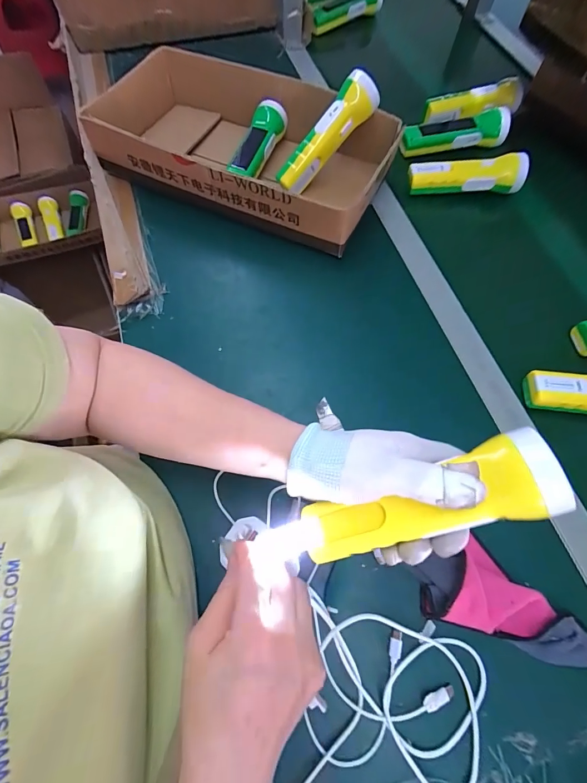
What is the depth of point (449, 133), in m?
0.551
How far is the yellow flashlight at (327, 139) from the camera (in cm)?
48.0
